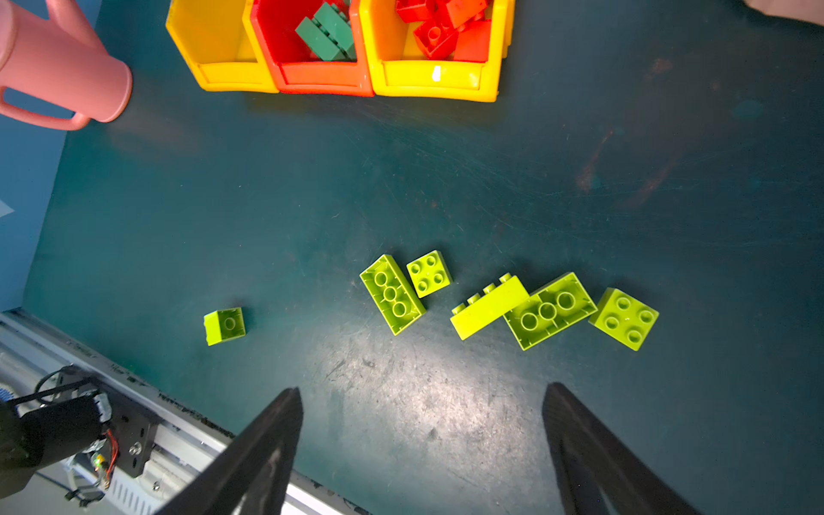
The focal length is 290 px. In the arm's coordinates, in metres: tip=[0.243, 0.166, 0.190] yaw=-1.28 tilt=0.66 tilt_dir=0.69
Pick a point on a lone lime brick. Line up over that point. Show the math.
Lone lime brick: pixel (225, 325)
Spot straight below the gripper: (472, 337)
Offset right in the image ≈ -0.270 m
Offset up in the image ≈ 0.000 m
Image right, in the arm's axes = (cos(yaw), sin(yaw)) = (cos(-1.28), sin(-1.28)) = (0.287, -0.958)
Image up, in the arm's axes = (-sin(yaw), cos(yaw)) = (0.958, 0.287)
Move = offset right × image right + offset up × image up = -0.270 × (0.287, -0.958) + 0.000 × (0.958, 0.287) = (-0.077, 0.259) m
New position = tip + move = (0.243, 0.166) + (-0.077, 0.259) = (0.166, 0.425) m
Distance to move = √((-0.077)² + 0.259²) = 0.270 m
Already lined up (within 0.02 m)? 0.270 ≥ 0.02, so no
